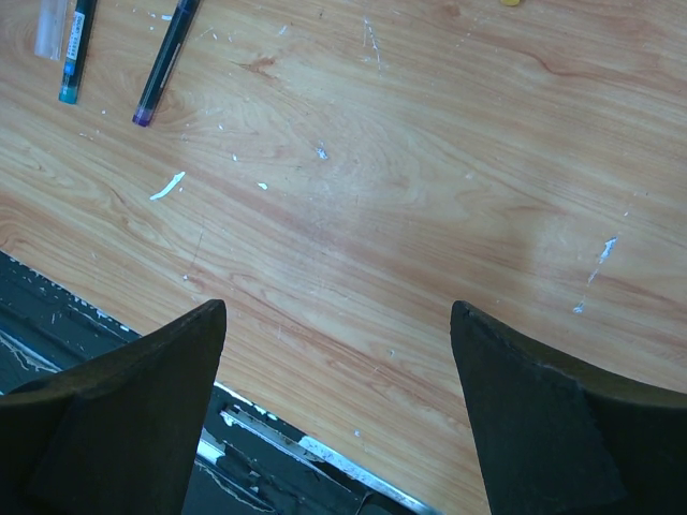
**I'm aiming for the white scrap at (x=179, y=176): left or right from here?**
With the gripper as reference, the white scrap at (x=179, y=176) sits to the left.

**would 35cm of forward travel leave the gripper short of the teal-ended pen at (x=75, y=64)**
No.

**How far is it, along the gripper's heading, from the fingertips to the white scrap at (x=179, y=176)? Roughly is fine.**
The axial distance from the jaws to the white scrap at (x=179, y=176) is 14cm.

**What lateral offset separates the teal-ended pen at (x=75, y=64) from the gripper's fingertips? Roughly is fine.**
The side-to-side move that centers the gripper on the teal-ended pen at (x=75, y=64) is 18cm to the left.

